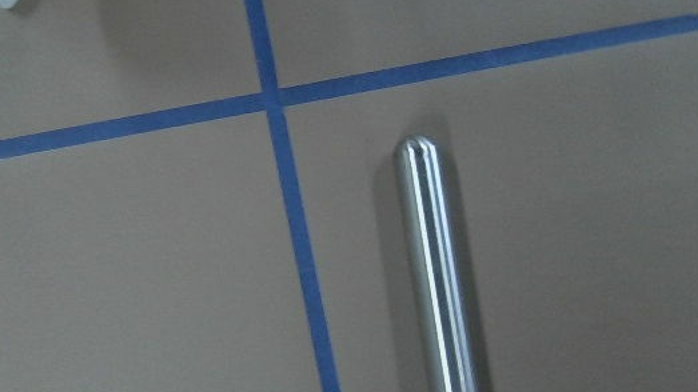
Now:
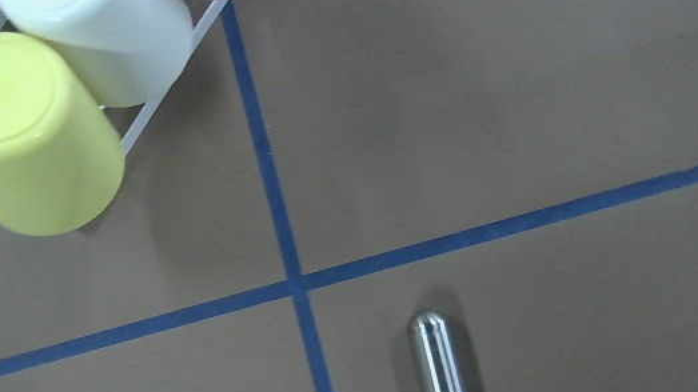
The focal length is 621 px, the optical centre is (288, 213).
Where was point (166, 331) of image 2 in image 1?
[116, 139]
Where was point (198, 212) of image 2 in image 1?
[162, 3]
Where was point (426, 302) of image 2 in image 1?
[415, 128]
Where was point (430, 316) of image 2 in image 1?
[421, 141]
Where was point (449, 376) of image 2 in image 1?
[435, 204]
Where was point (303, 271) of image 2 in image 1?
[280, 84]
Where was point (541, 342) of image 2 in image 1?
[528, 180]
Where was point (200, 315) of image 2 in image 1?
[159, 124]
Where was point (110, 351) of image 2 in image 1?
[47, 157]
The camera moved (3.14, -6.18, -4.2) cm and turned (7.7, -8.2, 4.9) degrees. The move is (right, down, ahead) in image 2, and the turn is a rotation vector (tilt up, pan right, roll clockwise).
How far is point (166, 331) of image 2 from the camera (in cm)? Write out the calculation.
Same point in image 1: (116, 139)
Lens distortion: small
Corrected for the turn = (116, 139) rotated by (-7.7, 8.2, -4.9) degrees = (207, 234)
Parallax in y = 234 - 331 = -97 px
Pixels from centre = 234 - 213 = 21 px
Depth = (focal length * move down - pixels from centre * move ahead) / parallax = (621 * (-6.18) - 21 * (-4.2)) / (-97) = (-3837.78 - (-88.2)) / (-97) = -3749.58 / (-97) = 38.7 cm
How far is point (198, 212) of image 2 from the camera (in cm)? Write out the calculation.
Same point in image 1: (162, 3)
Lens distortion: small
Corrected for the turn = (162, 3) rotated by (-7.7, 8.2, -4.9) degrees = (242, 103)
Parallax in y = 103 - 212 = -109 px
Pixels from centre = 103 - 213 = -110 px
Depth = (focal length * move down - pixels from centre * move ahead) / parallax = (621 * (-6.18) - (-110) * (-4.2)) / (-109) = (-3837.78 - 462) / (-109) = -4299.78 / (-109) = 39.4 cm
